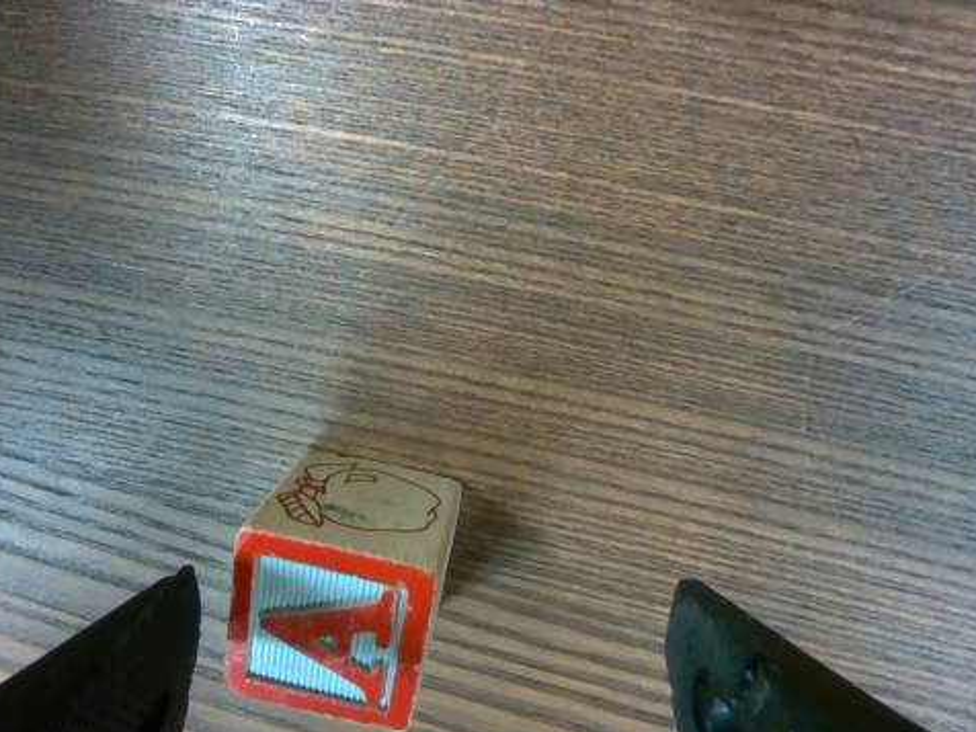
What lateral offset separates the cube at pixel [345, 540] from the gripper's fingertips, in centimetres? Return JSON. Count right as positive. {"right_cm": -1.2}
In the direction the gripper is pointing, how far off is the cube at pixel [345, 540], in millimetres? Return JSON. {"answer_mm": 5}
